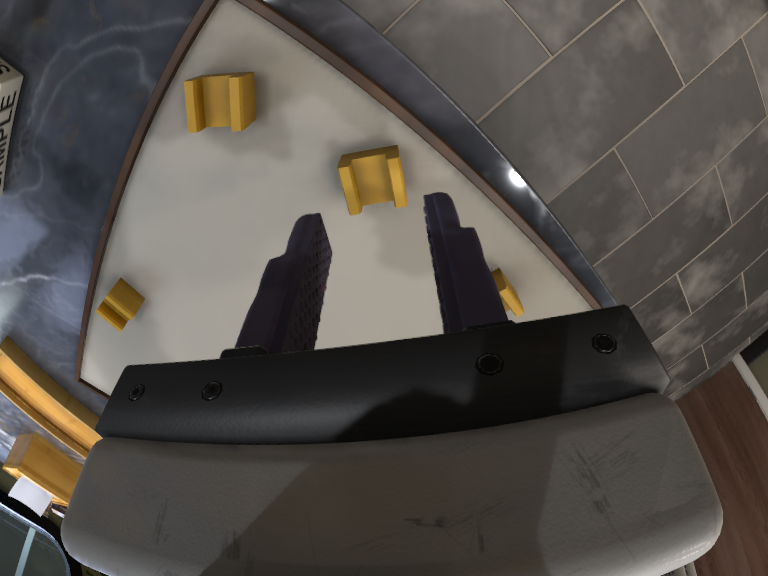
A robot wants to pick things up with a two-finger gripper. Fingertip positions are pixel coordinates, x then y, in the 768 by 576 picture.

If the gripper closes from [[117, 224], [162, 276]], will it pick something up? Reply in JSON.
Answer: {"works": false, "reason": "misses"}

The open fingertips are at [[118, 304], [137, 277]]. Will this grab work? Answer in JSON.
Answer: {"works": true}

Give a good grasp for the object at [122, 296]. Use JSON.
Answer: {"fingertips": [[107, 269], [150, 314]]}

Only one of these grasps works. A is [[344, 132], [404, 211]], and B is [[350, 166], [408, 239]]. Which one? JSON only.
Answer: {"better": "A", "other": "finger_hits_object"}

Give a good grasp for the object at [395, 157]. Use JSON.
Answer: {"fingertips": [[325, 184], [424, 167]]}

